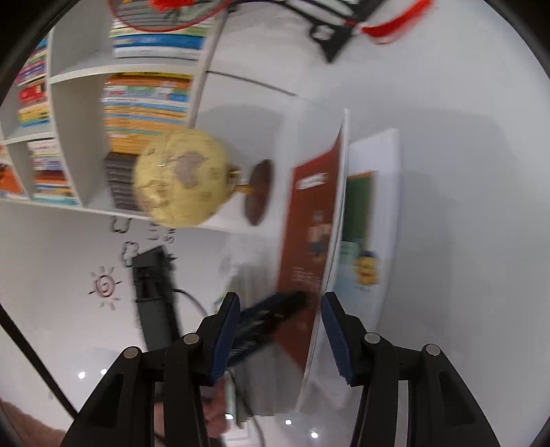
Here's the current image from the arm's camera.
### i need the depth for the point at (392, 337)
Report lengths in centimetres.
It's roughly 11.2 centimetres from the lens.

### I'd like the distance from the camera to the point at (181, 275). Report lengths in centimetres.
I'd estimate 164.6 centimetres.

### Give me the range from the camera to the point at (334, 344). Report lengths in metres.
Roughly 0.089 metres.

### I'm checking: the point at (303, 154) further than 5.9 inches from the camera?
yes

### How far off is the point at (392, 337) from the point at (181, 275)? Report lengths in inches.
Approximately 70.2 inches.

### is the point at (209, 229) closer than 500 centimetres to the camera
yes

